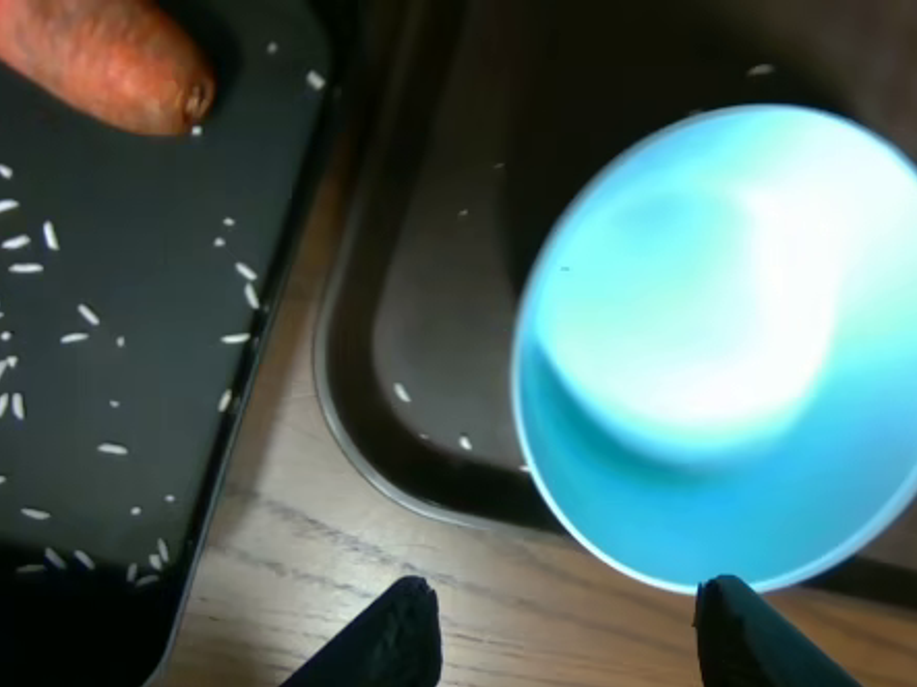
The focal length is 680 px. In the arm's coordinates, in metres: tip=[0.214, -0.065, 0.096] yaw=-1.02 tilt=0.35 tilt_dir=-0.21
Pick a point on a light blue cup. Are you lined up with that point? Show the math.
Light blue cup: at (748, 323)
Spot straight below the gripper: (469, 416)
Error right in the image ≈ 0.086 m
Error up in the image ≈ 0.026 m
Image right, in the arm's axes = (cos(yaw), sin(yaw)) = (cos(-1.02), sin(-1.02)) = (0.523, -0.852)
Image up, in the arm's axes = (-sin(yaw), cos(yaw)) = (0.852, 0.523)
Move = error right × image right + error up × image up = 0.086 × (0.523, -0.852) + 0.026 × (0.852, 0.523) = (0.067, -0.060) m
Goal = tip + move = (0.214, -0.065) + (0.067, -0.060) = (0.281, -0.125) m
Length of the move = √(0.067² + (-0.060)²) = 0.090 m
Lined up (within 0.02 m)? 0.090 ≥ 0.02, so no
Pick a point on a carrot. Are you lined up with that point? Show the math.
Carrot: at (104, 50)
Spot straight below the gripper: (469, 416)
Error right in the image ≈ -0.075 m
Error up in the image ≈ 0.087 m
Image right, in the arm's axes = (cos(yaw), sin(yaw)) = (cos(-1.02), sin(-1.02)) = (0.523, -0.852)
Image up, in the arm's axes = (-sin(yaw), cos(yaw)) = (0.852, 0.523)
Move = error right × image right + error up × image up = -0.075 × (0.523, -0.852) + 0.087 × (0.852, 0.523) = (0.035, 0.109) m
Goal = tip + move = (0.214, -0.065) + (0.035, 0.109) = (0.249, 0.044) m
Length of the move = √(0.035² + 0.109²) = 0.114 m
Lined up (within 0.02 m)? 0.114 ≥ 0.02, so no
